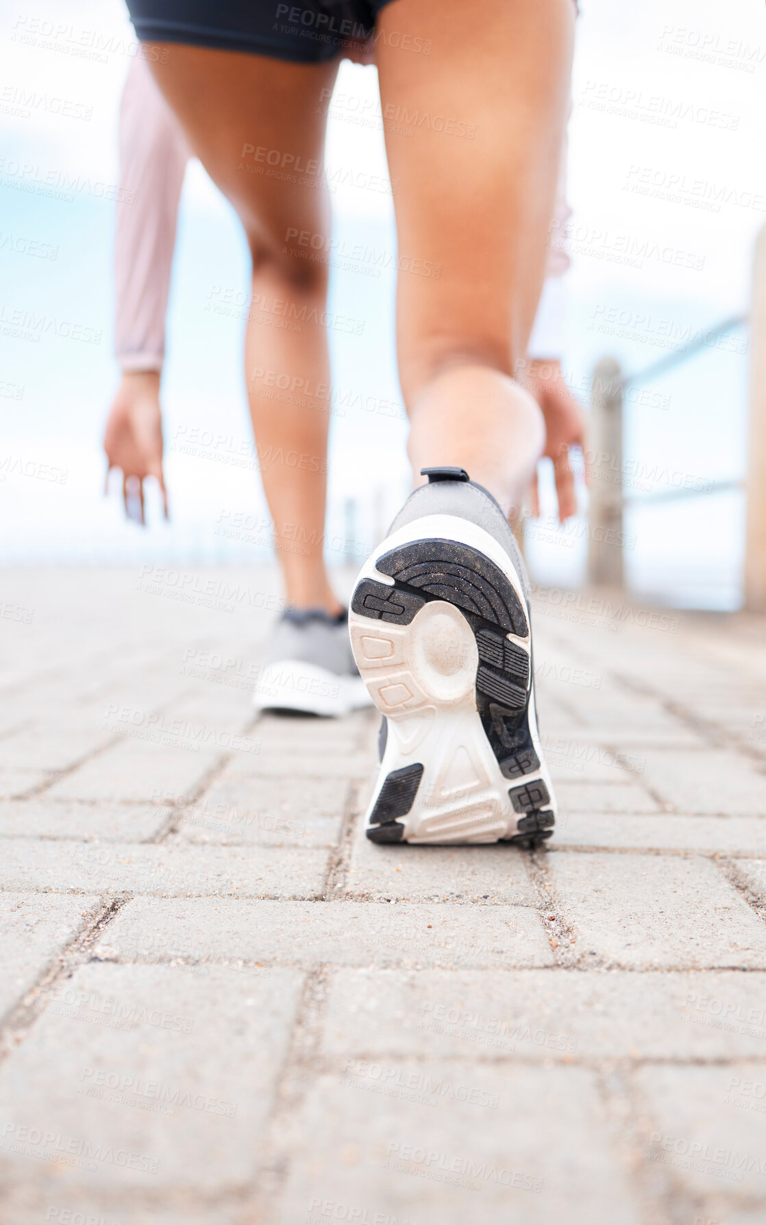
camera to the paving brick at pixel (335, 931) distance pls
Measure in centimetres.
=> 61.5
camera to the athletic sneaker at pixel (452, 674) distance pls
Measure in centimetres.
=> 68.0
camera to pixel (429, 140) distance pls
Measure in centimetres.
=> 75.1
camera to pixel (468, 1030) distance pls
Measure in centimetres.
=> 54.0
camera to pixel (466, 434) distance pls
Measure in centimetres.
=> 73.2
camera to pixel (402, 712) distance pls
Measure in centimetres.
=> 69.0
